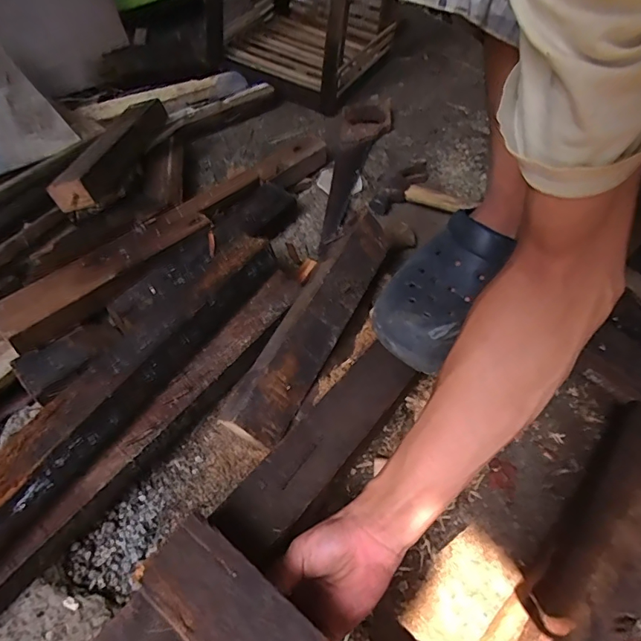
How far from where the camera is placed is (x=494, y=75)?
41.2cm

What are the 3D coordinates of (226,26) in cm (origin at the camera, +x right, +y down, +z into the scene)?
(-21.1, -66.0, 99.9)

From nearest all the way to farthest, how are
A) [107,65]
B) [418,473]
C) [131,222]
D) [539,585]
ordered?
[418,473], [539,585], [131,222], [107,65]

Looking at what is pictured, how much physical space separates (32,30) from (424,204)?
30.20 inches

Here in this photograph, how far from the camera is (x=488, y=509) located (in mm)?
488

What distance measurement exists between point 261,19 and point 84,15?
1.298 feet

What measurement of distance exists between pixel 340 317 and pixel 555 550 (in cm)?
32.7

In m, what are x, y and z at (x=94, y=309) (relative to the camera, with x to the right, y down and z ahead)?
(-0.282, -0.013, 0.556)

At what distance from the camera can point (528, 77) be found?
0.869ft

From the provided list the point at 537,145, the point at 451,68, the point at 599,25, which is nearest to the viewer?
the point at 599,25

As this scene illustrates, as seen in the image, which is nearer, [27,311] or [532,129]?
[532,129]

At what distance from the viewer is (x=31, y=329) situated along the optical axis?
504mm

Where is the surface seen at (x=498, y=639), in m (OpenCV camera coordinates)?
(0.156, 0.279, 0.389)

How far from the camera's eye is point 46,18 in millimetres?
821

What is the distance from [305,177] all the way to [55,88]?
1.880 feet

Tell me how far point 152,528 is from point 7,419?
0.216 meters

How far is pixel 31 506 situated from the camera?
1.261ft

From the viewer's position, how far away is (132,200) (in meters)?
0.657

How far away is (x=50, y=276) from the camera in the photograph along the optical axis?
0.546 metres

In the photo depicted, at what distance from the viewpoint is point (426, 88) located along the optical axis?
3.563 ft

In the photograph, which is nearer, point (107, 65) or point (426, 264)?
point (426, 264)

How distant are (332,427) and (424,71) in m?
1.033

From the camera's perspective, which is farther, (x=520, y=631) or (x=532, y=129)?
(x=520, y=631)
